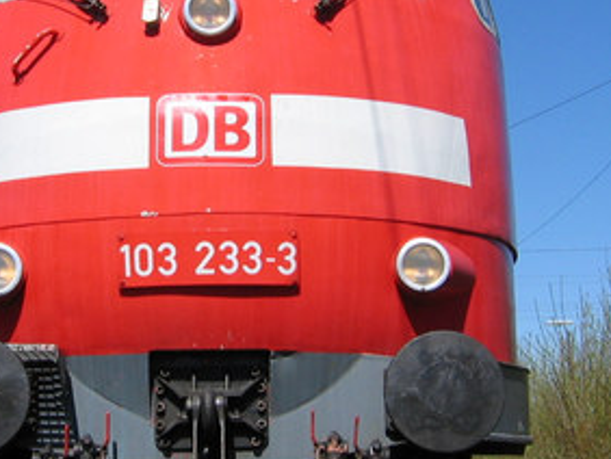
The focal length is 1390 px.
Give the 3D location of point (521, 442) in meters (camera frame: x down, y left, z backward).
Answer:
(0.98, -0.99, -6.48)

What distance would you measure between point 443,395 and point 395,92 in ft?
4.95

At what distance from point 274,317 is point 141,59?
4.36ft

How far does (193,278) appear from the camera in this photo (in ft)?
19.4

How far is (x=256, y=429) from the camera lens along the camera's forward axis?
5895 millimetres

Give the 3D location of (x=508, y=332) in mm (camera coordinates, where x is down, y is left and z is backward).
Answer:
(492, -970, -6763)

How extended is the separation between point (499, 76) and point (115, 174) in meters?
2.38

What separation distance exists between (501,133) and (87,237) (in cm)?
231

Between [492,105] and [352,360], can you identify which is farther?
[492,105]

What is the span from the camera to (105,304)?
19.5 ft

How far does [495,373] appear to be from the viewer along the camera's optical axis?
5.82 m

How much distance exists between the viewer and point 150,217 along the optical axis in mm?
5965

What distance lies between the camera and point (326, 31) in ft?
21.2

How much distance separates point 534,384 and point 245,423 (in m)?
12.1

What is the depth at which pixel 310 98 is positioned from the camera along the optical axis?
20.5ft

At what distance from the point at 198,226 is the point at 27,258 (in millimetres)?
800

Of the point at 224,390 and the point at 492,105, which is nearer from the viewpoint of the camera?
the point at 224,390

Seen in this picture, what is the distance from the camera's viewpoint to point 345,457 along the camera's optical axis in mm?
5903

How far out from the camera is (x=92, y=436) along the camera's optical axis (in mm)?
5854

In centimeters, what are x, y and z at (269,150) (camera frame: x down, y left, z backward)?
(-35, 16, -607)
